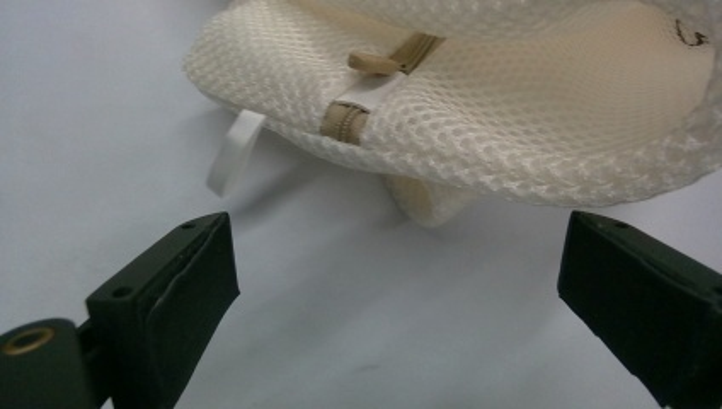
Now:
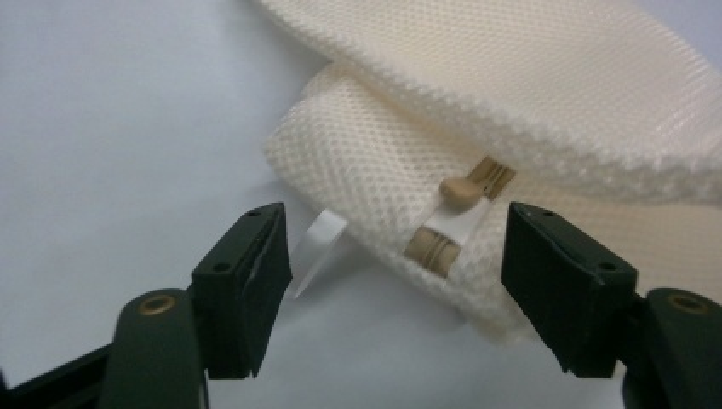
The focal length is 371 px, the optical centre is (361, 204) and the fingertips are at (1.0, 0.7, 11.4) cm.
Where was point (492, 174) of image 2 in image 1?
[413, 56]
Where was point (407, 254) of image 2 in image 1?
[323, 132]
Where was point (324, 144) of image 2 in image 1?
[237, 48]
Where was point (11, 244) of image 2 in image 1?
out of view
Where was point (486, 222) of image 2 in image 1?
[402, 90]
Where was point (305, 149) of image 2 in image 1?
[219, 52]
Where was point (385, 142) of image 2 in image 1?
[300, 38]
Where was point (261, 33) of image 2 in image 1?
out of view
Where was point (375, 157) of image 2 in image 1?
[288, 50]
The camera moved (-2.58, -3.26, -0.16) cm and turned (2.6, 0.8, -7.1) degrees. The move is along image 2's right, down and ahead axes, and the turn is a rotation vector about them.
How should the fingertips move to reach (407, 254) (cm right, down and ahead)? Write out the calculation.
Same point in image 1: (323, 132)
Lens distortion: small
Corrected for the turn = (323, 132) rotated by (-2.6, -0.8, 7.1) degrees = (326, 145)
Shift in y = 145 - 254 = -109 px
Pixels from centre = 145 - 204 = -59 px
Depth = (focal length · move down - pixels from centre · move ahead) / shift = (371 · (-3.26) - (-59) · (-0.16)) / (-109) = (-1209.46 - 9.44) / (-109) = -1218.9 / (-109) = 11.2 cm
Right of the camera = (x - centre x) · depth / focal length = (407 - 361) · 11.2 / 371 = 1.4 cm
Down from the camera = (y - centre y) · depth / focal length = (254 - 204) · 11.2 / 371 = 1.5 cm
Offset = (right, down, depth) - fingertips = (1.4, 1.5, 11.2) - (1.0, 0.7, 11.4) = (0.4, 0.8, -0.2) cm
Between the fingers? yes
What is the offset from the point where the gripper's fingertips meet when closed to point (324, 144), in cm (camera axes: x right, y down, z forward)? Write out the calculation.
Same point in image 1: (237, 48)
Lens distortion: small
Corrected for the turn = (237, 48) rotated by (-2.6, -0.8, 7.1) degrees = (253, 53)
Shift in y = 53 - 144 = -91 px
Pixels from centre = 53 - 204 = -151 px
Depth = (focal length · move down - pixels from centre · move ahead) / shift = (371 · (-3.26) - (-151) · (-0.16)) / (-91) = (-1209.46 - 24.16) / (-91) = -1233.62 / (-91) = 13.6 cm
Right of the camera = (x - centre x) · depth / focal length = (324 - 361) · 13.6 / 371 = -1.4 cm
Down from the camera = (y - centre y) · depth / focal length = (144 - 204) · 13.6 / 371 = -2.2 cm
Offset = (right, down, depth) - fingertips = (-1.4, -2.2, 13.6) - (1.0, 0.7, 11.4) = (-2.4, -2.9, 2.2) cm
Between the fingers? no
